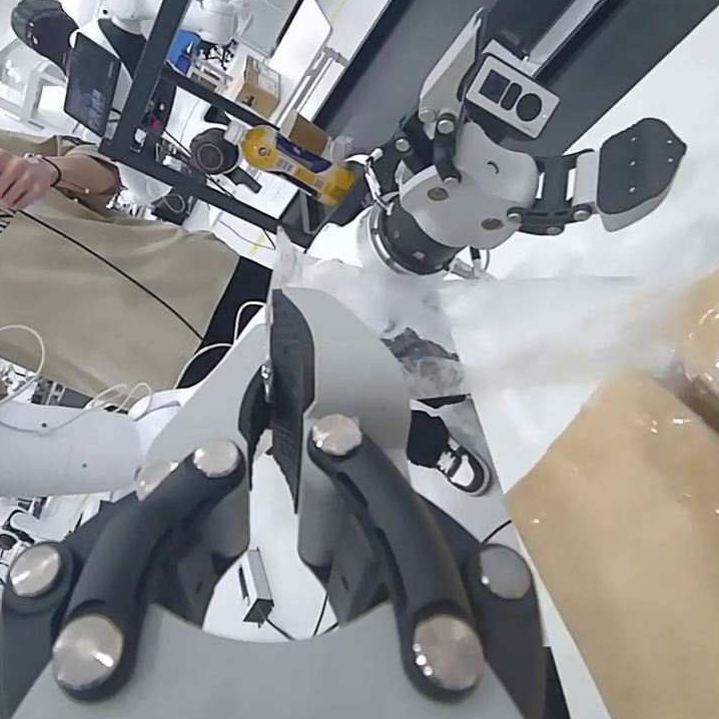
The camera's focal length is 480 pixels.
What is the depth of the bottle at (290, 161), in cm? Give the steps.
Real size ≈ 16.8 cm
Edge pixels: (245, 137), (347, 191)
Size in pixels = √((347 − 245)² + (191 − 137)²) = 115 px
Depth = focal length × real size ÷ size in pixels = 480 × 16.8 ÷ 115 = 70.1 cm
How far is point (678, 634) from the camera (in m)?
0.184
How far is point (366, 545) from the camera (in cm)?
7.4
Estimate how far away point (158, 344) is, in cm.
78.8
